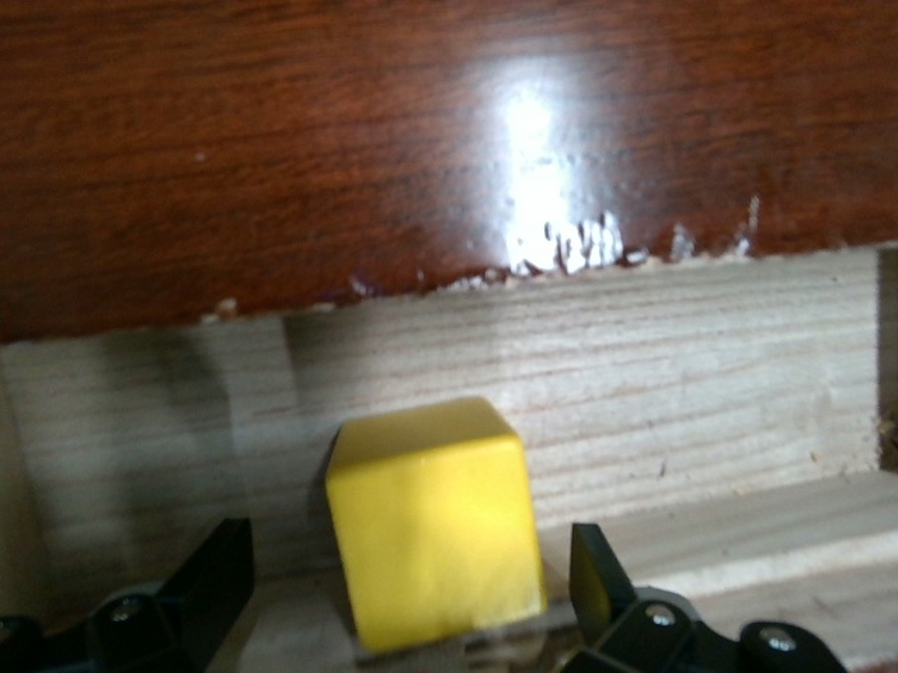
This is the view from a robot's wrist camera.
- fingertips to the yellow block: 0.039 metres
